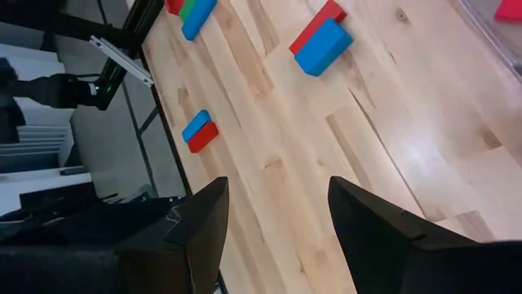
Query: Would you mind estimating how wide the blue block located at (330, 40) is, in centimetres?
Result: 3.7 centimetres
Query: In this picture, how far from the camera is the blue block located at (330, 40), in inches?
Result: 11.6 inches
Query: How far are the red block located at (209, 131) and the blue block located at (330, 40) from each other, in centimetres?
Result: 25.9 centimetres
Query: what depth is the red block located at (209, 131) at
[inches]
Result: 18.4 inches
